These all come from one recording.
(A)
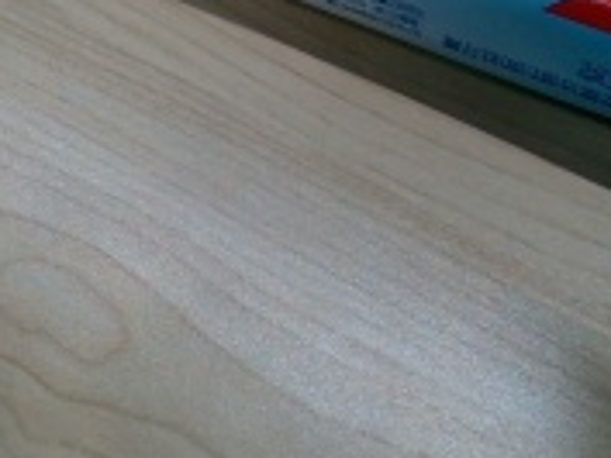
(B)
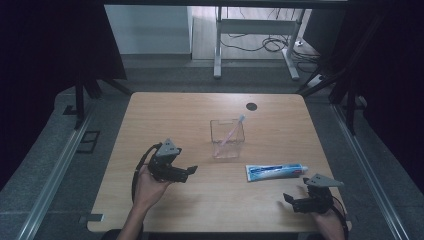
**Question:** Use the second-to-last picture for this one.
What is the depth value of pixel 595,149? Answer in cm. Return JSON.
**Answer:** {"answer_cm": 13.4}

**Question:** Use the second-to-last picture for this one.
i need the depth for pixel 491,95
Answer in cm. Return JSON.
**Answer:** {"answer_cm": 13.9}

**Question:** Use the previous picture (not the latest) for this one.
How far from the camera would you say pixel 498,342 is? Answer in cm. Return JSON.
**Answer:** {"answer_cm": 11.8}

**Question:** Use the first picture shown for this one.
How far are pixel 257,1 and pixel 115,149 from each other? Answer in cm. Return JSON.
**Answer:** {"answer_cm": 4.3}

